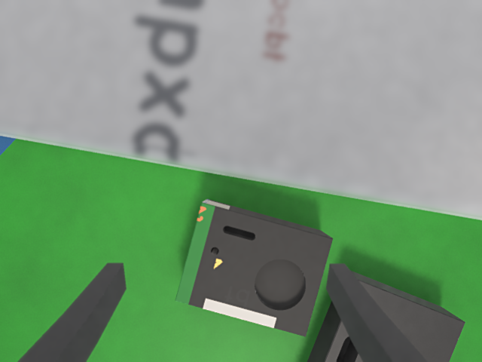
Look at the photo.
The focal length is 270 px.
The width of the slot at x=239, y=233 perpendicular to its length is 5mm.
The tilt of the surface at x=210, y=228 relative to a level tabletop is 0 deg.
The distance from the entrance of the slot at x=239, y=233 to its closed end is 7mm.
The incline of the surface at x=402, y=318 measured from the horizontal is 0 deg.
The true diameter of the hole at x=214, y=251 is 5mm.
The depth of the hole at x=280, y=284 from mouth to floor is 4mm.
